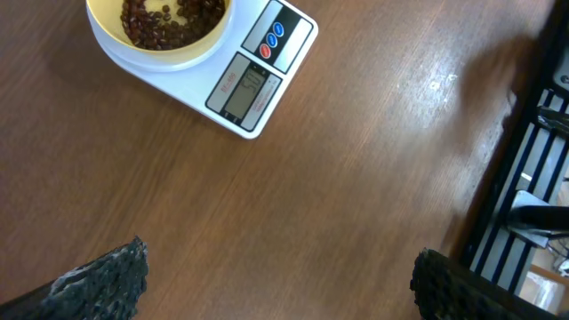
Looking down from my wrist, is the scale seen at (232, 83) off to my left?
Yep.
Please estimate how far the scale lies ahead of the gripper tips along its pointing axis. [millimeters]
231 millimeters.
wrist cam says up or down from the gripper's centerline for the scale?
Up.
